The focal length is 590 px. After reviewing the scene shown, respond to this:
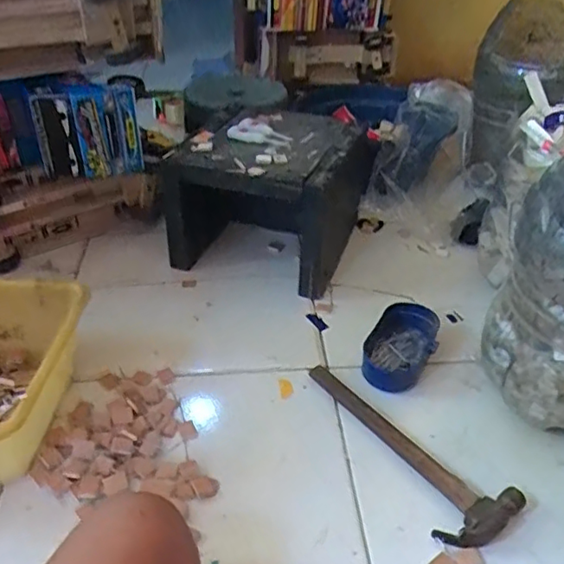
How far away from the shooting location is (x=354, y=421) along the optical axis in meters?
0.747

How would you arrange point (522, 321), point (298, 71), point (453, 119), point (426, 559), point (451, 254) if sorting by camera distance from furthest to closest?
1. point (298, 71)
2. point (453, 119)
3. point (451, 254)
4. point (522, 321)
5. point (426, 559)

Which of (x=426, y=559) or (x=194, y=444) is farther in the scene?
(x=194, y=444)

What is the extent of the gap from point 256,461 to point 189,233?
1.392ft

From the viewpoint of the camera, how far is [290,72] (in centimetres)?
140.5

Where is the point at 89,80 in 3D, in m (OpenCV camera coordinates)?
(-0.317, -0.331, 0.972)

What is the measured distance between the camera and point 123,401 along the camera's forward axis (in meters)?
0.754

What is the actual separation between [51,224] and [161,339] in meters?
0.319

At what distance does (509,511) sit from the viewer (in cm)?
62.6

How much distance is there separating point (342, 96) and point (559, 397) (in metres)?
0.939

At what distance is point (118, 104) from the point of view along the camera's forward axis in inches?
35.82

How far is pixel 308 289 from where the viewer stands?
3.057 ft

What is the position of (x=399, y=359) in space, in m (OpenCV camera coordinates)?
(0.162, 0.107, 0.816)

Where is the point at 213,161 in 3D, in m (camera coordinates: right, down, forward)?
(-0.099, -0.174, 0.853)

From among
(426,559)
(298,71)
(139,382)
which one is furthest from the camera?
(298,71)

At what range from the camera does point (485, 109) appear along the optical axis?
1164 millimetres

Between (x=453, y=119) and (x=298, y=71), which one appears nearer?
(x=453, y=119)

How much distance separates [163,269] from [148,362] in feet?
0.546

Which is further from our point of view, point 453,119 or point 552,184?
point 453,119

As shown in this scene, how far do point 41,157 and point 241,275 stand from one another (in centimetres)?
37.2

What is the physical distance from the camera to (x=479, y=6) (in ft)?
5.487

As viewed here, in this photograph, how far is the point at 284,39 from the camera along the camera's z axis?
1363mm

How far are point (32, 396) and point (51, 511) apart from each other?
133mm
